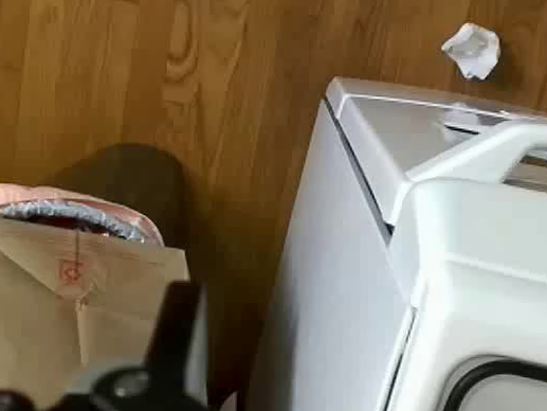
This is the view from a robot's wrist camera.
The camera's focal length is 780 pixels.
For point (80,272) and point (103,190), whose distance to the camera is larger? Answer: point (103,190)
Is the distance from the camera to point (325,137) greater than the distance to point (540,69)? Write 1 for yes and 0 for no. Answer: 0
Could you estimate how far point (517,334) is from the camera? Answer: 14.9 in
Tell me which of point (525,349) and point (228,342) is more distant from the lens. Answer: point (228,342)
